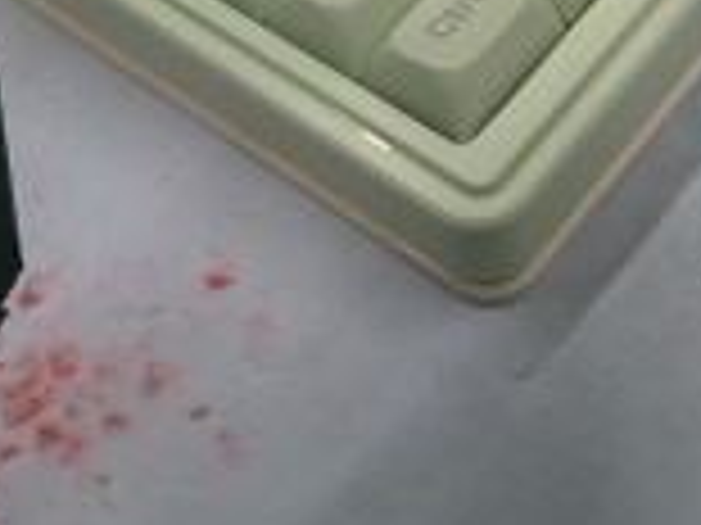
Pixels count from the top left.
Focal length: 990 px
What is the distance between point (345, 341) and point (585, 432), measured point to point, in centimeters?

3.5 cm

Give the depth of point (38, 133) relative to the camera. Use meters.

0.174 m

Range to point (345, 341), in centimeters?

14.2 cm

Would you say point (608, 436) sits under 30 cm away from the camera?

yes

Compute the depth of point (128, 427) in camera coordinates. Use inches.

5.6 in

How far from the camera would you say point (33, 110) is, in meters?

0.177 m

